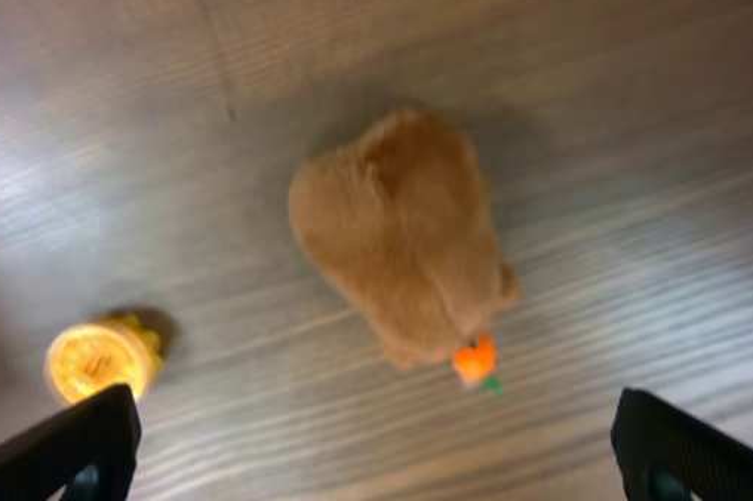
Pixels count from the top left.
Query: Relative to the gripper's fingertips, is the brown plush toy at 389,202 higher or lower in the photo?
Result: higher
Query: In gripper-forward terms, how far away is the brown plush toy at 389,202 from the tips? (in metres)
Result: 0.099 metres
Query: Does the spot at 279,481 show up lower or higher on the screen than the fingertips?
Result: lower
